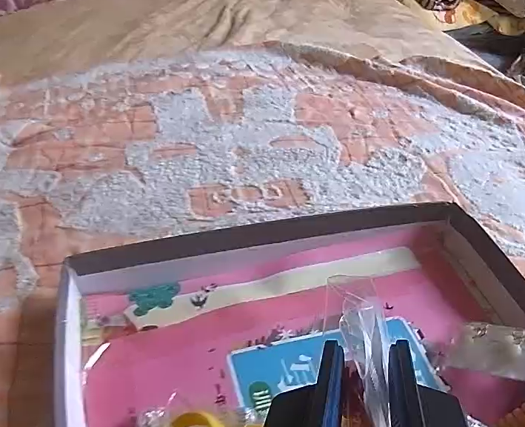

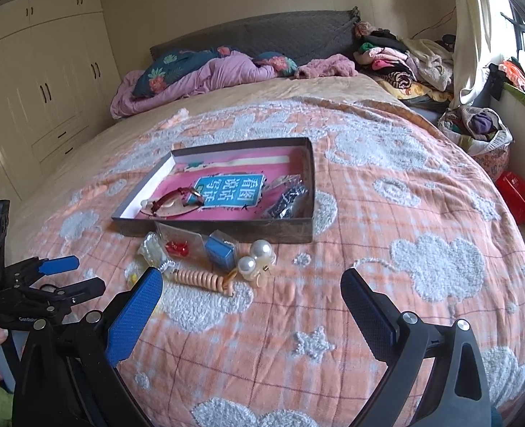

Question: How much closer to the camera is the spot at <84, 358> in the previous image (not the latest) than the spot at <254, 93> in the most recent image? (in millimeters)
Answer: 742 millimetres

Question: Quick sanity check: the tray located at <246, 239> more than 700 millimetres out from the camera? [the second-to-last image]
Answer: No

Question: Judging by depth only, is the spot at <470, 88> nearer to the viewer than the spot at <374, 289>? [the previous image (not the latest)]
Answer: No

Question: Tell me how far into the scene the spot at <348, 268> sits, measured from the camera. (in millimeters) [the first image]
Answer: 332 millimetres

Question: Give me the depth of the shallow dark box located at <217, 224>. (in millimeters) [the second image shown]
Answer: 257 millimetres

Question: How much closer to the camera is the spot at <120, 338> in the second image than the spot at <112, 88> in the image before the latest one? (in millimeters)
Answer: 534 millimetres

